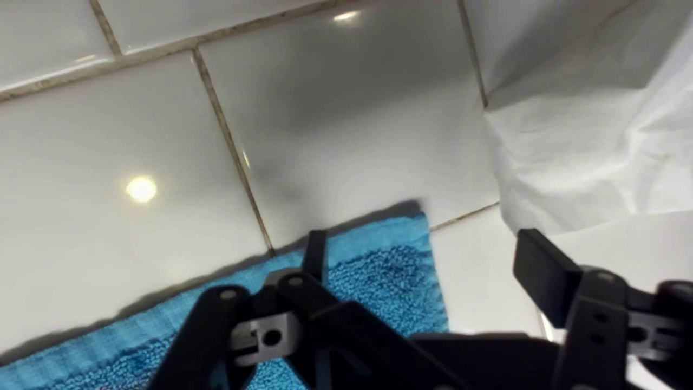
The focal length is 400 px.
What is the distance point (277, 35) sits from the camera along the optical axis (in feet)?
0.51

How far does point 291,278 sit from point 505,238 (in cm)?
11.5

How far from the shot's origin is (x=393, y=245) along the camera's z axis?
0.581ft

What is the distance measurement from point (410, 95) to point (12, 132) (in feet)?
0.50

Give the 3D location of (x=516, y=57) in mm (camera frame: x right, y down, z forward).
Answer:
(75, -63, 178)

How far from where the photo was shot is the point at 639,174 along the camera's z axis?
0.19 metres

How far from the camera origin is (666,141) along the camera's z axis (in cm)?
19.1

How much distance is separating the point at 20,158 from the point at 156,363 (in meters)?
0.09

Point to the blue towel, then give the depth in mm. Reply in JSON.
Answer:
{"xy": [387, 275], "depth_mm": 175}

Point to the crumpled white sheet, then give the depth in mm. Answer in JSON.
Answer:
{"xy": [579, 154], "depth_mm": 186}

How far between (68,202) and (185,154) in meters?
0.05

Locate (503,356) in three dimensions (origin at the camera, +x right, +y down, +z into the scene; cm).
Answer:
(3.5, 3.6, 9.0)

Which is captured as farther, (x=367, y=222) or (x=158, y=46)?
(x=367, y=222)

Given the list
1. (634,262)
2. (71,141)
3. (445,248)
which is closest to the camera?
(71,141)

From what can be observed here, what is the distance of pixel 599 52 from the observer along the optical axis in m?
0.18

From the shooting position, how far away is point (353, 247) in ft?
0.57

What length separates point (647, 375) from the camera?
216 millimetres

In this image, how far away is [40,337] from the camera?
6.12 inches

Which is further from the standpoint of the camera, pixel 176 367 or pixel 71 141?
pixel 71 141
